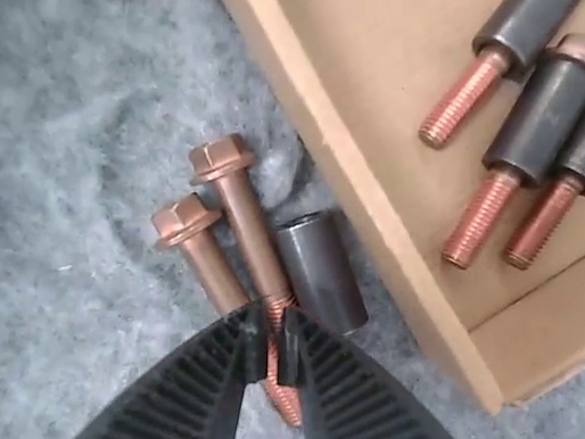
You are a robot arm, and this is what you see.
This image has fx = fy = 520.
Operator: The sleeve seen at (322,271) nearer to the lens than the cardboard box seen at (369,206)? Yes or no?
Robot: no
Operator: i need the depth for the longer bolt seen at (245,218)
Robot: approximately 14.6 centimeters
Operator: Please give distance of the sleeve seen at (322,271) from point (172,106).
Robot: approximately 6.5 centimeters
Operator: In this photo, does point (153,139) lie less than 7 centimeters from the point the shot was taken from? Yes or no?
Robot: no
